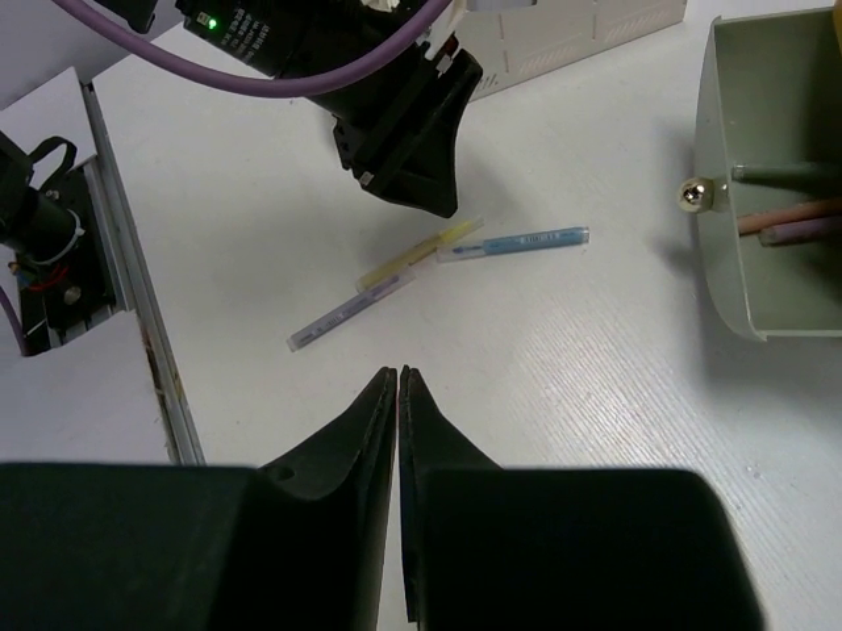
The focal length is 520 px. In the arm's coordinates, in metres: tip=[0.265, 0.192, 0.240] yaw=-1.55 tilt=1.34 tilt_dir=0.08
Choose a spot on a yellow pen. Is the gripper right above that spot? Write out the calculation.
Yellow pen: at (451, 235)
Going straight down, the gripper lands at: (492, 486)
Error right in the picture ≈ -0.022 m
Error up in the picture ≈ 0.199 m
Picture right, in the arm's axes = (cos(yaw), sin(yaw)) = (cos(-1.55), sin(-1.55)) = (0.021, -1.000)
Picture up, in the arm's axes = (-sin(yaw), cos(yaw)) = (1.000, 0.021)
Move = error right * picture right + error up * picture up = -0.022 * (0.021, -1.000) + 0.199 * (1.000, 0.021) = (0.199, 0.026) m
Target = tip + move = (0.265, 0.192) + (0.199, 0.026) = (0.464, 0.218) m
Length of the move = sqrt(0.199^2 + 0.026^2) = 0.201 m
Lined up (within 0.02 m)? 0.201 >= 0.02, so no
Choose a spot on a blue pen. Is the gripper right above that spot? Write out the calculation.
Blue pen: at (566, 237)
Going straight down, the gripper lands at: (492, 486)
Error right in the picture ≈ 0.068 m
Error up in the picture ≈ 0.181 m
Picture right, in the arm's axes = (cos(yaw), sin(yaw)) = (cos(-1.55), sin(-1.55)) = (0.021, -1.000)
Picture up, in the arm's axes = (-sin(yaw), cos(yaw)) = (1.000, 0.021)
Move = error right * picture right + error up * picture up = 0.068 * (0.021, -1.000) + 0.181 * (1.000, 0.021) = (0.182, -0.064) m
Target = tip + move = (0.265, 0.192) + (0.182, -0.064) = (0.447, 0.128) m
Length of the move = sqrt(0.182^2 + (-0.064)^2) = 0.193 m
Lined up (within 0.02 m)? 0.193 >= 0.02, so no
